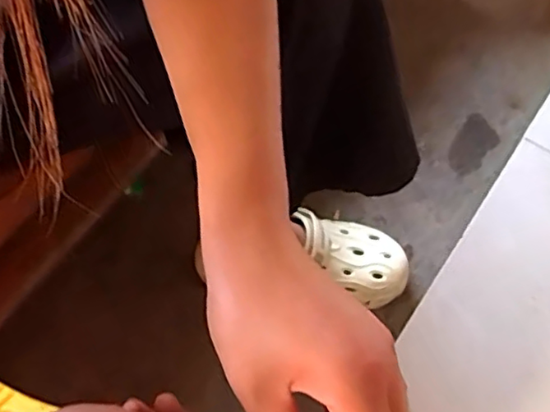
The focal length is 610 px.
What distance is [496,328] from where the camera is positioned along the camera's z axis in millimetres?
340

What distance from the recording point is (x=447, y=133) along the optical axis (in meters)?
0.967

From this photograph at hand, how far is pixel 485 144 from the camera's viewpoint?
0.980m

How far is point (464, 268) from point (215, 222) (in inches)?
6.22

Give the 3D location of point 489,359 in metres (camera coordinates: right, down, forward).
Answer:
(0.114, 0.083, 0.331)

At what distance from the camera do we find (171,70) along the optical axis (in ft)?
1.097

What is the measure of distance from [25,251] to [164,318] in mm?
241

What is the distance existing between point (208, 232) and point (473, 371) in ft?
0.532

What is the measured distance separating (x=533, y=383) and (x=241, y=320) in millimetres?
167

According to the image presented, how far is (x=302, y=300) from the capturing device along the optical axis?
267 mm

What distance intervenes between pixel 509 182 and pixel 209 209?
0.214m

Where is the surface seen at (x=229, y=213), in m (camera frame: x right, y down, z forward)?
(-0.021, 0.004, 0.278)

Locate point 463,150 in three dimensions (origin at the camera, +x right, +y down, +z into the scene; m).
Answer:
(0.289, -0.085, 0.962)

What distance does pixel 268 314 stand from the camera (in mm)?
263

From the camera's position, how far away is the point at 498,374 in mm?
327

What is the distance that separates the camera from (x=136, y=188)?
2.794 feet

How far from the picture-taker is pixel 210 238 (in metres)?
0.282
